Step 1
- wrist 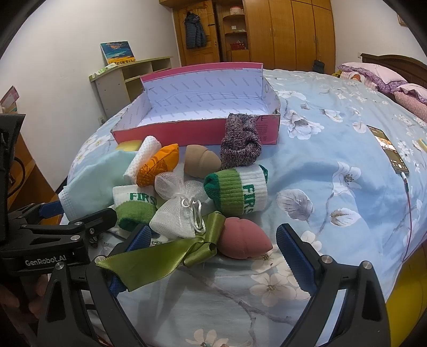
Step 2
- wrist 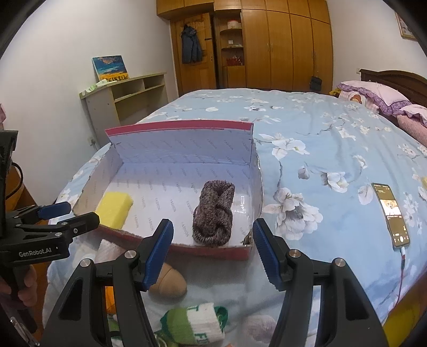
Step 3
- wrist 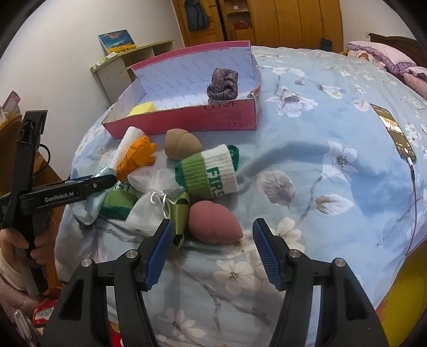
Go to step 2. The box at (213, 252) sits 16 cm from the camera.
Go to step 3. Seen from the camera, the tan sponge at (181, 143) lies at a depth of 19 cm.
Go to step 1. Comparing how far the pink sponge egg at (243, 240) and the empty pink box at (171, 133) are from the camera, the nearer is the pink sponge egg.
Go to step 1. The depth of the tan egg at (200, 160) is 19 cm.
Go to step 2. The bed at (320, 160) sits 30 cm from the camera.
